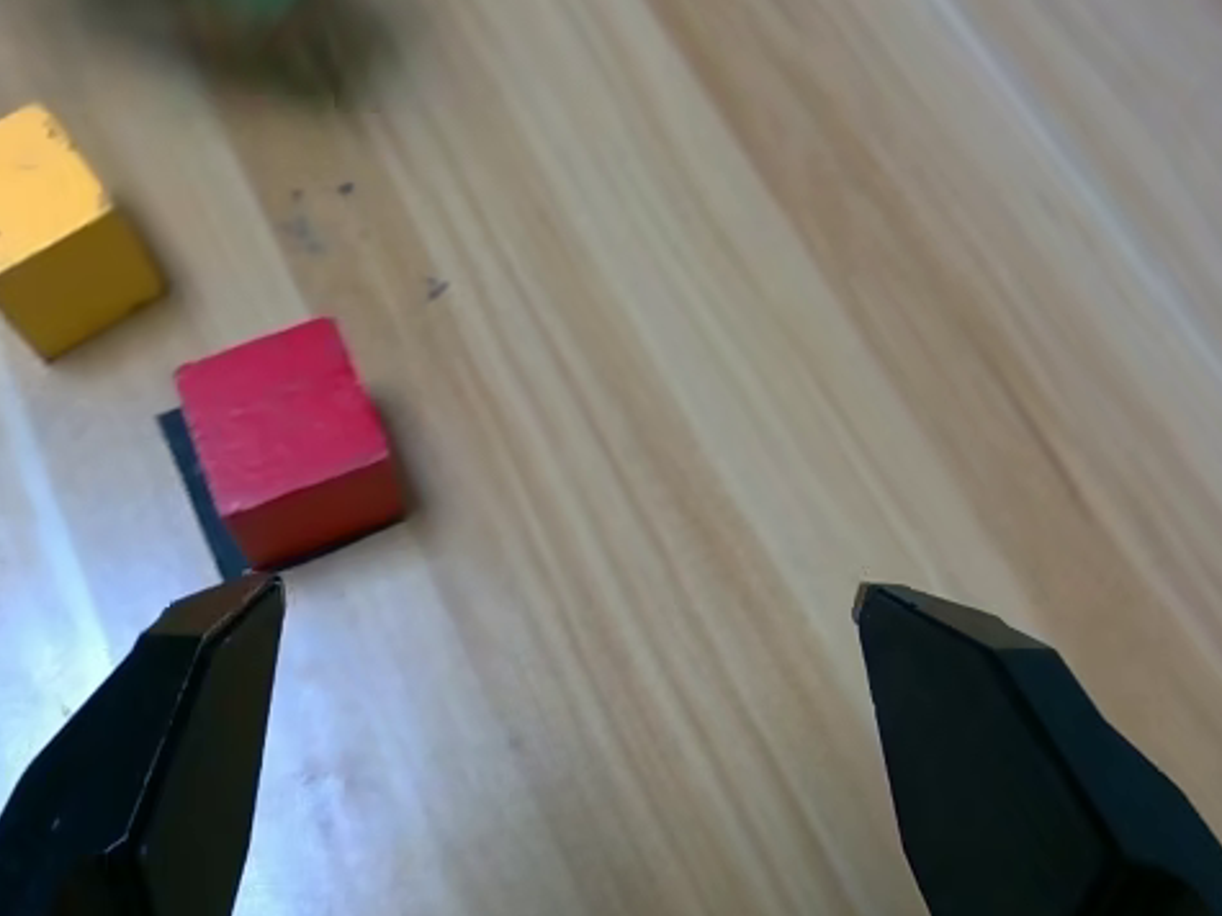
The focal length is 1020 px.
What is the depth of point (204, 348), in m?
0.276
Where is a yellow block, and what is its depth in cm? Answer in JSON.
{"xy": [37, 227], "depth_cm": 24.4}
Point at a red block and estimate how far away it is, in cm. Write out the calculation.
Location: (286, 436)
Opposite edges: (253, 341), (329, 549)
Span in pixels = sqrt((329 - 253)^2 + (549 - 341)^2) = 221 px
Actual span ≈ 5.4 cm
Depth = focal length * actual span / span in pixels = 1020 * 5.4 / 221 = 24.9 cm
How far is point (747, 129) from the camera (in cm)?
30.4
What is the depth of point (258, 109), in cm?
30.3
